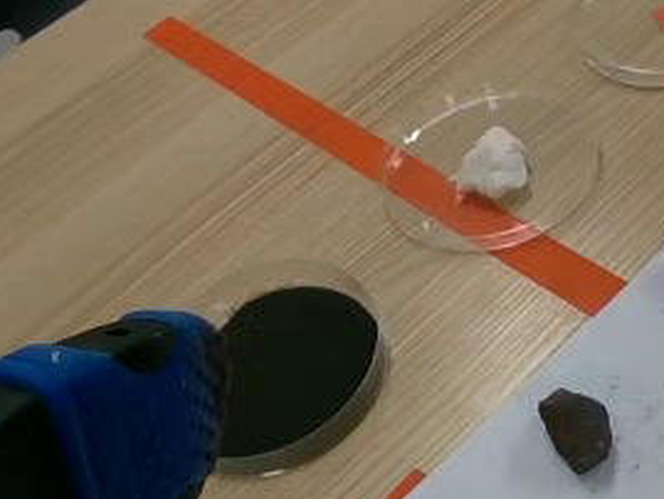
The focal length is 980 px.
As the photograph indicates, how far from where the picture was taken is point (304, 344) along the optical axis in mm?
367

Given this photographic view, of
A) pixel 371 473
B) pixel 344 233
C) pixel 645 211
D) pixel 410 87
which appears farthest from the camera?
pixel 410 87

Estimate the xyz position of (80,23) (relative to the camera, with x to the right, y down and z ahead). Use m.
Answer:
(-0.135, -0.123, 0.582)

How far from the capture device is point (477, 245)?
1.235ft

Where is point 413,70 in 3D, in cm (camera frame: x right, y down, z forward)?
(3.9, -8.3, 46.4)

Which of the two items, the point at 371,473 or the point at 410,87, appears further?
the point at 410,87

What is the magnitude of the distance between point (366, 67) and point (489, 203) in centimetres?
11.8

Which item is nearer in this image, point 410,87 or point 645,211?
point 645,211

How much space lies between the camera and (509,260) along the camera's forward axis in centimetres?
36.7

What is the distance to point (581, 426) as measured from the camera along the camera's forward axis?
11.36 inches

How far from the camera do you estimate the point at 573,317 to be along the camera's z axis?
33.9 centimetres

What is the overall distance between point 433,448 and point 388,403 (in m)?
0.026

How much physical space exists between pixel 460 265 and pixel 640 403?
0.096 m

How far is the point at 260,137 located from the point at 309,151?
0.030 meters

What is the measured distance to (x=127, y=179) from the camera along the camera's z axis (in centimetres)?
47.5

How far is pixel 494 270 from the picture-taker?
1.198 ft

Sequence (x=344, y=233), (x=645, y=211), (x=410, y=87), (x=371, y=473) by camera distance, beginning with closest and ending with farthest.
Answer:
1. (x=371, y=473)
2. (x=645, y=211)
3. (x=344, y=233)
4. (x=410, y=87)

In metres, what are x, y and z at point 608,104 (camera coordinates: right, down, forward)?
(0.117, -0.062, 0.407)

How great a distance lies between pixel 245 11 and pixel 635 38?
21.3 cm

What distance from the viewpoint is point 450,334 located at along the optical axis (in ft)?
1.154

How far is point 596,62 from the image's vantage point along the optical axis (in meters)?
0.424

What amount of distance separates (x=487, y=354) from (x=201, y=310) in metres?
0.123
